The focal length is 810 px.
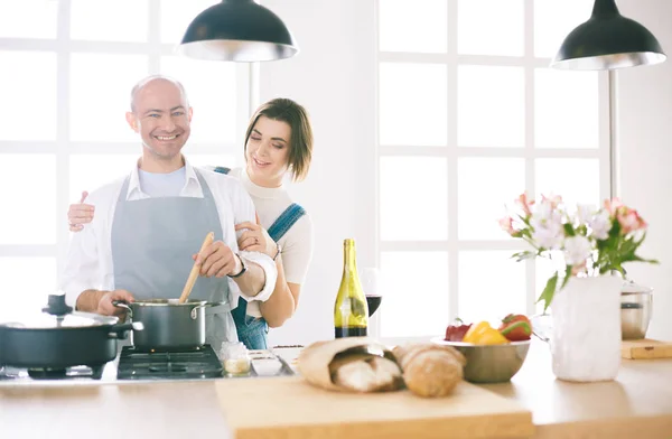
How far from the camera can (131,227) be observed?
259 cm

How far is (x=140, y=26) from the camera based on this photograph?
412cm

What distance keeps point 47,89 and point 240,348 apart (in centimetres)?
265

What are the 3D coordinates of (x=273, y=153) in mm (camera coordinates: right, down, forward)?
(-239, -252, 3107)

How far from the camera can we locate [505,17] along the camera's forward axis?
4539 mm

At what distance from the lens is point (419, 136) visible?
14.7 feet

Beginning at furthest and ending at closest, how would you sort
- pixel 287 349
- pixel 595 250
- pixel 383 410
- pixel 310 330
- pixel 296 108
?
1. pixel 310 330
2. pixel 296 108
3. pixel 287 349
4. pixel 595 250
5. pixel 383 410

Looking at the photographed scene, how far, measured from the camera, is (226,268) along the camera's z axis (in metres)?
2.22

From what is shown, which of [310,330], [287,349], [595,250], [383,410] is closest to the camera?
[383,410]

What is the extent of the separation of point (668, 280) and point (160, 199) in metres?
3.13

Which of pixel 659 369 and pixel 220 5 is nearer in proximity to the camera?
pixel 659 369

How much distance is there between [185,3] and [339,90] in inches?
35.7

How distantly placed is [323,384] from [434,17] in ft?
10.7

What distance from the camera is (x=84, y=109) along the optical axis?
407 centimetres

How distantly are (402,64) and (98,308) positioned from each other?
2.61m

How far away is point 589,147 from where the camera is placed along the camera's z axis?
4.62m

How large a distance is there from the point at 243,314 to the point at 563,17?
2.82 meters

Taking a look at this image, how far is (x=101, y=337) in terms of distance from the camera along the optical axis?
1.67 metres

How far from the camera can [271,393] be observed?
155 cm

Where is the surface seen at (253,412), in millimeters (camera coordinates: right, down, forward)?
(-140, 329, 1374)

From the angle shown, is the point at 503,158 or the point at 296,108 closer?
the point at 296,108

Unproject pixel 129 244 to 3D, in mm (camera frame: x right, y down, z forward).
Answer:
(-664, 81, 2594)

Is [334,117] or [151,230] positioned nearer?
[151,230]
